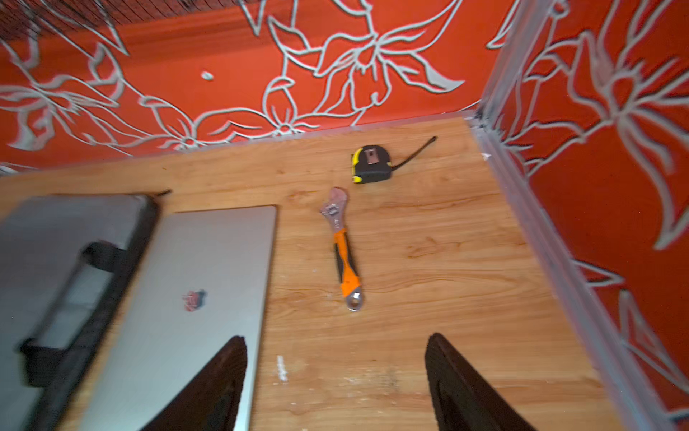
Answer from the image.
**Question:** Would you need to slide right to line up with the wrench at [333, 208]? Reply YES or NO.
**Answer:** NO

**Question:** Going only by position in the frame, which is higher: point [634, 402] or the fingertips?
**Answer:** the fingertips

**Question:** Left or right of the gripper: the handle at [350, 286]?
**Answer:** right

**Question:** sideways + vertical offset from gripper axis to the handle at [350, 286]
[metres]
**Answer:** 0.016 metres right, 0.165 metres down

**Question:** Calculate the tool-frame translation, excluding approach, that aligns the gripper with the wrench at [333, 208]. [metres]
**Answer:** 0.011 metres left, 0.101 metres down

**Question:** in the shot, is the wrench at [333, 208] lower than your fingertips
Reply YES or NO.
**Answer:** NO

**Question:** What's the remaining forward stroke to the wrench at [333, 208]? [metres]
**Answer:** 0.328 metres

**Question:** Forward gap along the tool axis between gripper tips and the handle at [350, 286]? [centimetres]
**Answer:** 21.3 centimetres

